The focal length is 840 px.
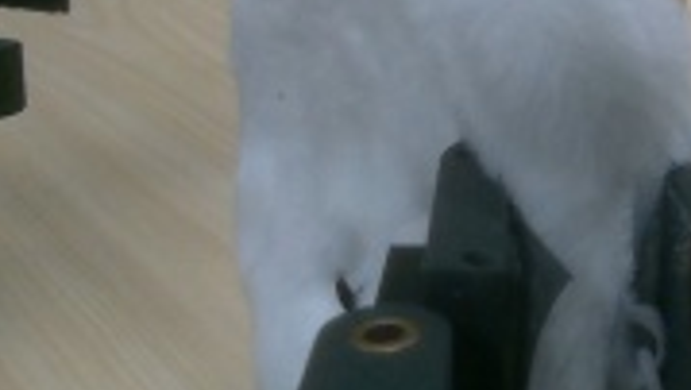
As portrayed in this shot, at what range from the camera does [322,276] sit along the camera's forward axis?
132mm

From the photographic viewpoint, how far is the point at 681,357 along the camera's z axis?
7.6 cm

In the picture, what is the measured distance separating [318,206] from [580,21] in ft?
0.20

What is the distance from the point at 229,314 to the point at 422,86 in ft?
0.68

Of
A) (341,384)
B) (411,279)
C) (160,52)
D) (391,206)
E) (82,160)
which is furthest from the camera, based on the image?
(160,52)

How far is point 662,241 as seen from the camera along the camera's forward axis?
0.275 ft

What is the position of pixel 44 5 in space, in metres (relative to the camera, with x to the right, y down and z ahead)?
(-0.101, -0.065, 0.306)

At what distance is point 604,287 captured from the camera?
0.272ft

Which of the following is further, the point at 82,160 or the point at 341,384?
the point at 82,160

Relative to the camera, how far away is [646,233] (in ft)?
0.28

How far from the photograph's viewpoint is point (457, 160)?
0.10 metres

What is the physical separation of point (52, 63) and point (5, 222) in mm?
124

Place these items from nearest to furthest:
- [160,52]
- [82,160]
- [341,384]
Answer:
[341,384]
[82,160]
[160,52]

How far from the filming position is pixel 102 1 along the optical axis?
1.688ft

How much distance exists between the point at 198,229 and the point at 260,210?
0.659ft

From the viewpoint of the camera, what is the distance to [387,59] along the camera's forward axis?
117mm

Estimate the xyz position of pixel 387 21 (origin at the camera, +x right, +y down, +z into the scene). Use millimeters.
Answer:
(6, -24, 114)

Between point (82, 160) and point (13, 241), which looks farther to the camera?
point (82, 160)

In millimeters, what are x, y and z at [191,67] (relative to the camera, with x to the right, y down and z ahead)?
(-75, -64, 437)

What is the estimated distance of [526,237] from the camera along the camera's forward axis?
8.9 centimetres

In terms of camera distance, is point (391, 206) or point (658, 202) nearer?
point (658, 202)

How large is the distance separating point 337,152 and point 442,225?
5.1 cm
